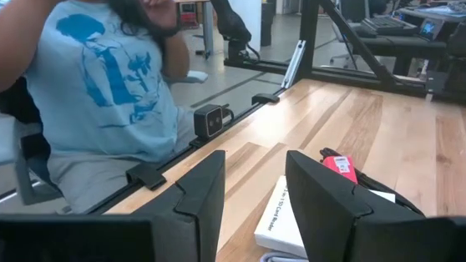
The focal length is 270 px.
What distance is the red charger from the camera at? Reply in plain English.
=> The distance between the lens and the red charger is 328 mm.
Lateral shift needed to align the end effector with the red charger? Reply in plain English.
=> Laterally, the red charger lies away from the gripper tips by 122 mm to the right.
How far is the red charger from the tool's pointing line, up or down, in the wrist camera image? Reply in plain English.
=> According to the wrist camera, the red charger sits relative to the claw's center line at 118 mm down.
